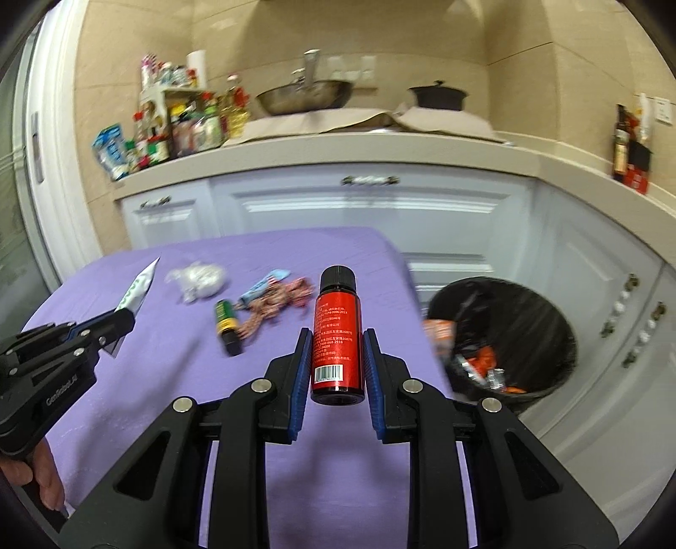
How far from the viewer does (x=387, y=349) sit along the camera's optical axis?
0.766 feet

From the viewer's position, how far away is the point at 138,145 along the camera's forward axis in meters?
0.559

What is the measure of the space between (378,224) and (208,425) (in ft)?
1.865

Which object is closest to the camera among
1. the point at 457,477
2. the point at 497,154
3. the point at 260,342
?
the point at 457,477

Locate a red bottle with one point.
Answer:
(337, 338)

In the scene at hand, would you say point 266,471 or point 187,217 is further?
point 187,217

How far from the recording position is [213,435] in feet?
0.201

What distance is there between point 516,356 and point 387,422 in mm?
478

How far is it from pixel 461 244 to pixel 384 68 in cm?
79.6

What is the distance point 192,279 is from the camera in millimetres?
300

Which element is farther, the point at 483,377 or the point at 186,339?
the point at 483,377

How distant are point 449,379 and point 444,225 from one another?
38.1 cm

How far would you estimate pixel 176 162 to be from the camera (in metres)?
0.530

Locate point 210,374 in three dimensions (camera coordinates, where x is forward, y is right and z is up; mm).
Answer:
(211, -121, -97)

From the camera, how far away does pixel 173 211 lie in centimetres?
61.8

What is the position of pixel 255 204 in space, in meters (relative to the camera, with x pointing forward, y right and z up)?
(0.601, -0.204, 0.166)

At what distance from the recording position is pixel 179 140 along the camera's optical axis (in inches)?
23.58

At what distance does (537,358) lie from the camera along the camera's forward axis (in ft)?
1.155
